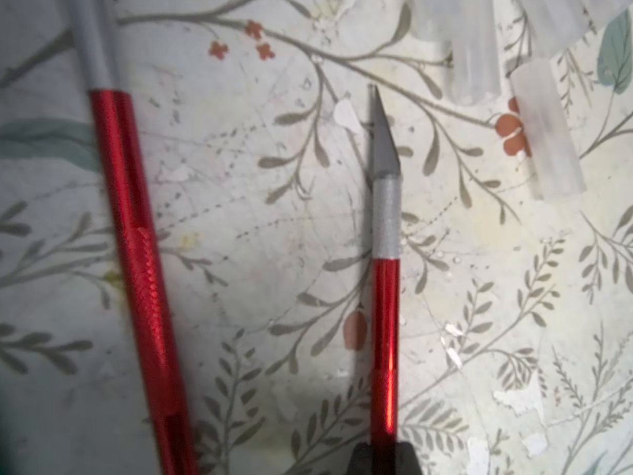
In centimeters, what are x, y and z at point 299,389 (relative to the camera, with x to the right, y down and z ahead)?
(-0.4, 3.9, 9.4)

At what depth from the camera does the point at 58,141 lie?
0.286 ft

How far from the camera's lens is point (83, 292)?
0.088 m

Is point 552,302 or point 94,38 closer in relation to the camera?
point 94,38

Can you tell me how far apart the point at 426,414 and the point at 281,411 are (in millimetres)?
44

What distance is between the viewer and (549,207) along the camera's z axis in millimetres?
105

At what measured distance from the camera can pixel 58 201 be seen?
8.7 centimetres

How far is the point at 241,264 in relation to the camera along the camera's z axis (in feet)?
0.302

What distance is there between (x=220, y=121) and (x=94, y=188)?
31 mm

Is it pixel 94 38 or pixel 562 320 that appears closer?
pixel 94 38

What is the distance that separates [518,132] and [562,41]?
0.031 meters

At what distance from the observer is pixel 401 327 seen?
0.321ft

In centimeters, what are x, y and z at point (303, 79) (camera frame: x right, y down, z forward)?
(-0.2, -3.8, 9.4)

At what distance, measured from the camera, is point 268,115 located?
0.093 metres

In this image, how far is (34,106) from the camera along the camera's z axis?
0.087m

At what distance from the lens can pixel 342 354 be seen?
3.76 inches

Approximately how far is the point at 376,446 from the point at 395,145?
7.8 centimetres

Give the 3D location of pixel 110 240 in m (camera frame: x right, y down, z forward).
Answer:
(-0.045, 0.001, 0.089)

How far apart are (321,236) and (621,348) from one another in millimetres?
122

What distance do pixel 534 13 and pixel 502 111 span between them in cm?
3.0
